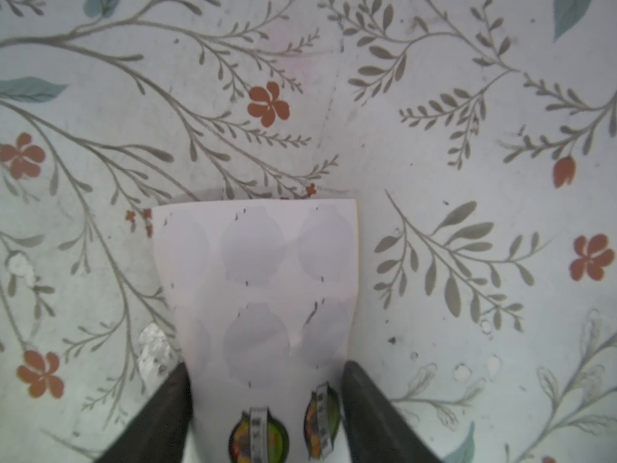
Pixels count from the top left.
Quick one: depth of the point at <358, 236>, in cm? The point at <358, 236> sits about 9 centimeters away.
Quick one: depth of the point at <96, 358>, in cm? The point at <96, 358> sits about 8 centimeters away.
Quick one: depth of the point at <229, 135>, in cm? The point at <229, 135> sits about 9 centimeters away.
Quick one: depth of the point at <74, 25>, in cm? The point at <74, 25> sits about 8 centimeters away.
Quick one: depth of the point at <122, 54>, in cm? The point at <122, 54> sits about 8 centimeters away.
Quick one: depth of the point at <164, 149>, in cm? The point at <164, 149> sits about 8 centimeters away.
